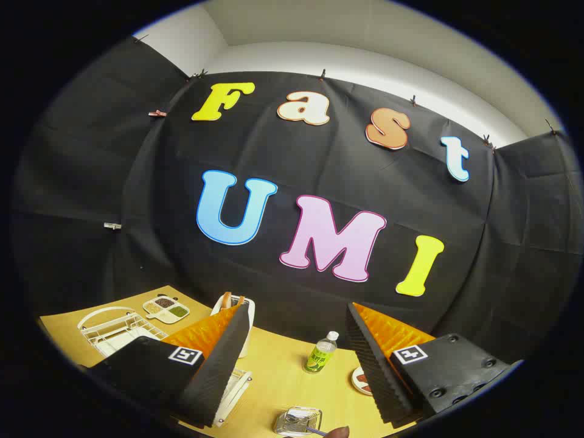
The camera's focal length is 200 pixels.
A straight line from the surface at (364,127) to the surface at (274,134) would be 387 millimetres long.
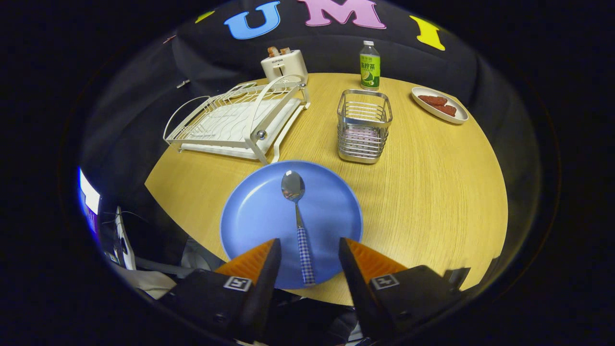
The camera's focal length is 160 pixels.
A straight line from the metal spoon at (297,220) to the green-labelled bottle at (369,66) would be 484 millimetres long.
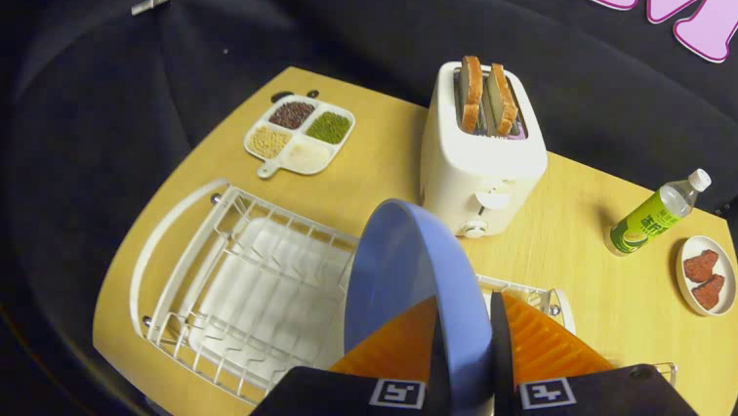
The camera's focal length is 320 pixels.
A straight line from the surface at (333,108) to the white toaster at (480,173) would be 312 millimetres long.
